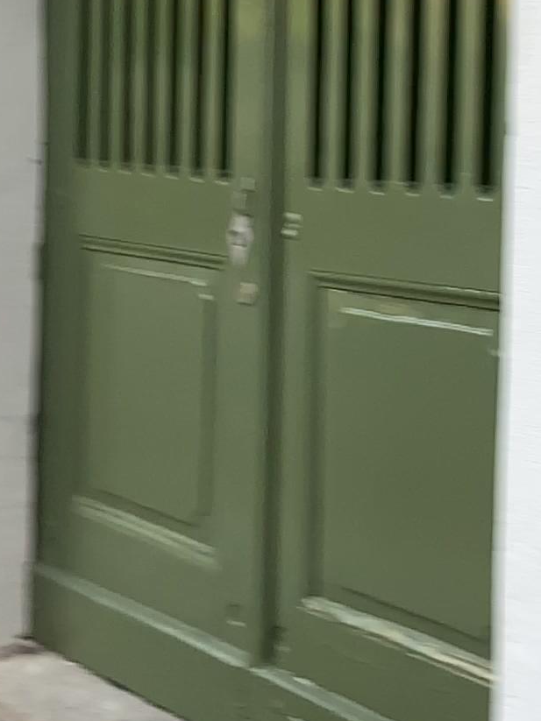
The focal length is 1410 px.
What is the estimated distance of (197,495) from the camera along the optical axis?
115 inches

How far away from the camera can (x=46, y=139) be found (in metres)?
3.26

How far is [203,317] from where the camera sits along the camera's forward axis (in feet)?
9.35

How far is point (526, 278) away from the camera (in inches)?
73.0

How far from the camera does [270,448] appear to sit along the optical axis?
2695mm

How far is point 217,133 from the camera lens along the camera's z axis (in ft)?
9.07

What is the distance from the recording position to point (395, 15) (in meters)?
2.32

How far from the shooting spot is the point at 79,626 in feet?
10.8

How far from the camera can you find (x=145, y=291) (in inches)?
119
